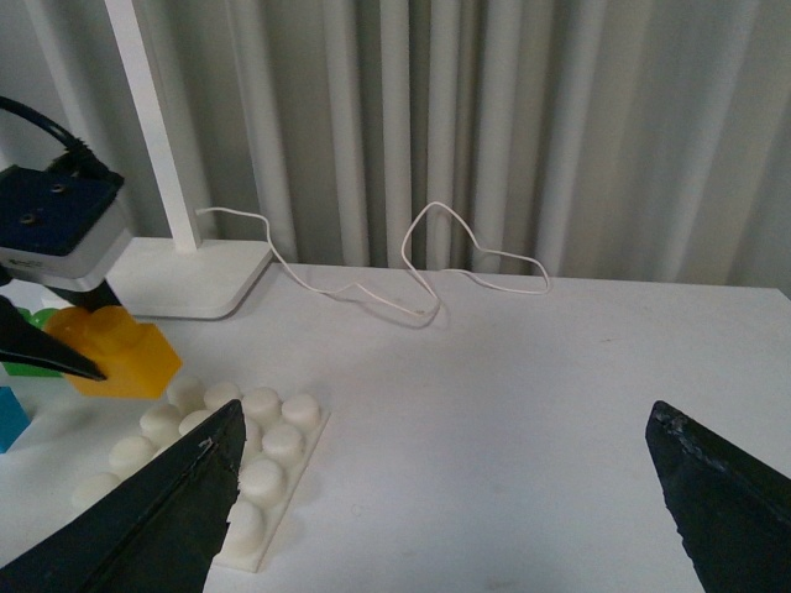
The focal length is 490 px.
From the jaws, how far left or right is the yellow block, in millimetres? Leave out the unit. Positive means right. -157
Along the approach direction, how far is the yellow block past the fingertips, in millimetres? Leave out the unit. 147
